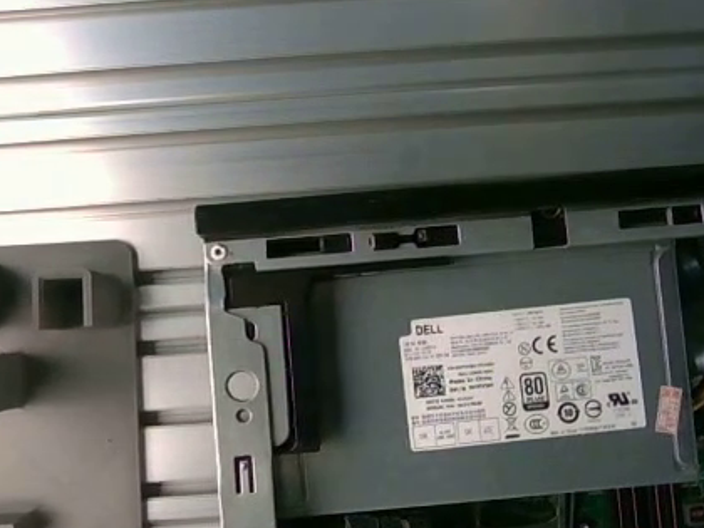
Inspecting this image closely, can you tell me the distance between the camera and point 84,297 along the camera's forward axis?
0.327 meters

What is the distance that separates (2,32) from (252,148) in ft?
0.536

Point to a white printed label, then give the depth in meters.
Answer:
[528, 374], 0.218 meters

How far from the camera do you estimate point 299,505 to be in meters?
0.211

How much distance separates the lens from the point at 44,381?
359 millimetres

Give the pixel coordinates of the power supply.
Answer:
[488,483]

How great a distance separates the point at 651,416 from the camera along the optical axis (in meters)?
0.218

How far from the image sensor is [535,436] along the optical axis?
0.216 m

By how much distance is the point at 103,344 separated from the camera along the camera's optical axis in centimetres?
36.3

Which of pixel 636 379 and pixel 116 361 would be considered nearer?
pixel 636 379

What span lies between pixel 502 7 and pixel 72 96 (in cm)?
25.5

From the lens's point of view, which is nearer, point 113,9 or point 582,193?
point 582,193

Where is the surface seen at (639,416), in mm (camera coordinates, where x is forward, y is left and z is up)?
(218, -94, -50)

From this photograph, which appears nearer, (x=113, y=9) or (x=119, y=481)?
(x=119, y=481)

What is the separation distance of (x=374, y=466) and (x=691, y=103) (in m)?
0.304

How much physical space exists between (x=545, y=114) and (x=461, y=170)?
5.8cm

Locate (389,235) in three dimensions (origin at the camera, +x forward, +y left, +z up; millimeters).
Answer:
(209, -12, 9)

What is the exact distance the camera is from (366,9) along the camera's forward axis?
1.279ft

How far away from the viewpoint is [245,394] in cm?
20.1
